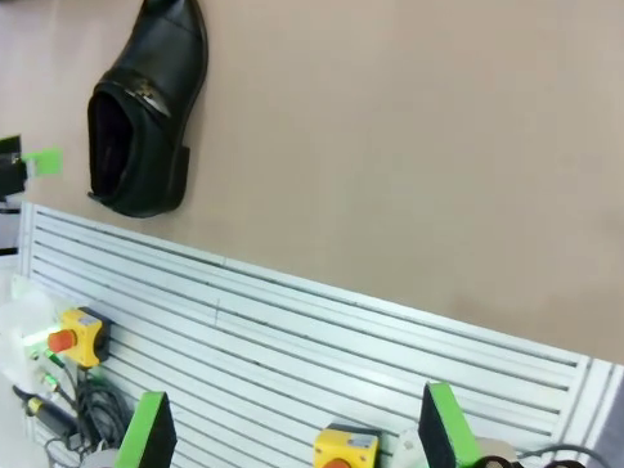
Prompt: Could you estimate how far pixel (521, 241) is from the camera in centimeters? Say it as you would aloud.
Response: Thirty-six centimetres

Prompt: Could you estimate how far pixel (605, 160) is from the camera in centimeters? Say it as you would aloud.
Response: Thirty-two centimetres

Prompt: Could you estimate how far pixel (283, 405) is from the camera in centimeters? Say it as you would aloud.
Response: Sixty-one centimetres

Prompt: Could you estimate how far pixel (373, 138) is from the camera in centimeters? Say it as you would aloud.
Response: Forty centimetres

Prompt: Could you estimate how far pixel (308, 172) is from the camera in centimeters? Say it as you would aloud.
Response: Forty-three centimetres

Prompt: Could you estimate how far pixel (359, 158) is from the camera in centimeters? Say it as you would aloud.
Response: Forty-one centimetres

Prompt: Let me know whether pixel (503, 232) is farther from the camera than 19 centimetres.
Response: Yes

